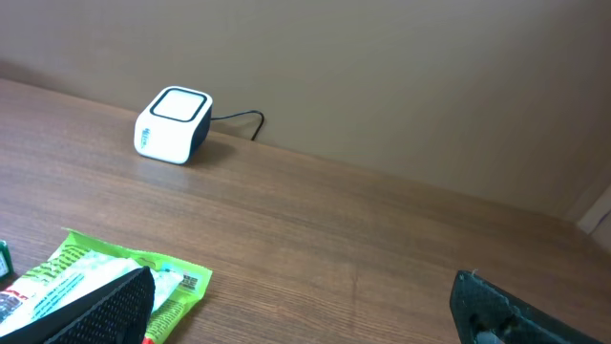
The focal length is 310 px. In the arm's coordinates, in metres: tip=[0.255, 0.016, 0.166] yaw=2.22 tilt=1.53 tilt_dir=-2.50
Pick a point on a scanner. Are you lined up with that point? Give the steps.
Scanner: at (172, 126)
Spot straight below the gripper: below the image
Offset right in the image ≈ -0.177 m
Offset up in the image ≈ 0.374 m
Image right, in the arm's axes = (cos(yaw), sin(yaw)) = (cos(2.22), sin(2.22)) = (-0.605, 0.797)
Image up, in the arm's axes = (-sin(yaw), cos(yaw)) = (-0.797, -0.605)
Move = offset right * image right + offset up * image up = -0.177 * (-0.605, 0.797) + 0.374 * (-0.797, -0.605) = (-0.191, -0.367) m
Goal = tip + move = (0.255, 0.016) + (-0.191, -0.367) = (0.064, -0.351) m
Distance to move = sqrt((-0.191)^2 + (-0.367)^2) = 0.414 m
Lined up (within 0.02 m)? 0.414 >= 0.02, so no
